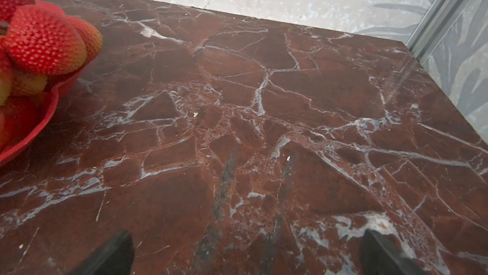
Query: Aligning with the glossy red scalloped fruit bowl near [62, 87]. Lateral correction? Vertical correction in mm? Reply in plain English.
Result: 139mm left and 20mm up in the gripper's own frame.
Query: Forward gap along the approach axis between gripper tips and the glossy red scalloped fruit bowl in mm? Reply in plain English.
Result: Approximately 108mm.
